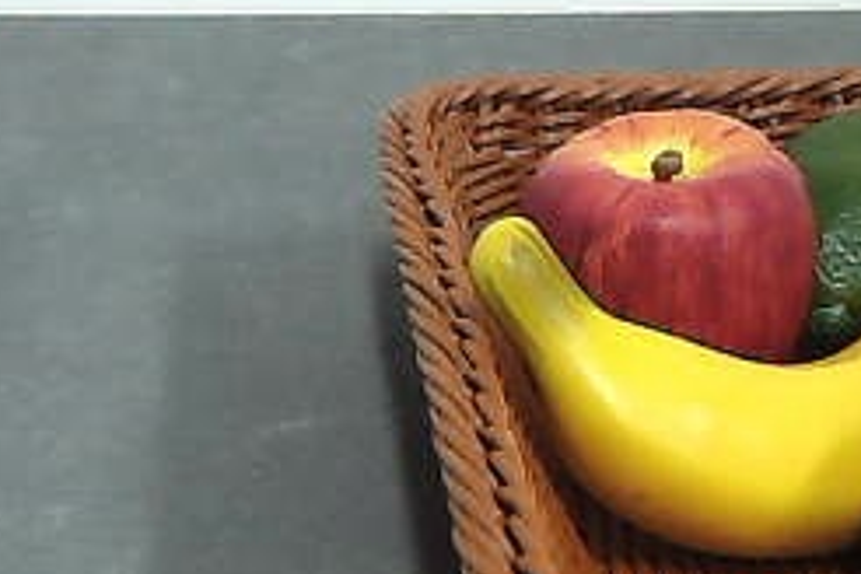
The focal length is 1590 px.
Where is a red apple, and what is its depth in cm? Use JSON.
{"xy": [680, 215], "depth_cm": 33.9}
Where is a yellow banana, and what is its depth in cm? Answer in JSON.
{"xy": [712, 449], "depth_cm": 30.6}
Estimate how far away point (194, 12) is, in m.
0.69
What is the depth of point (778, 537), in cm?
31.4
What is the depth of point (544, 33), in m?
0.68
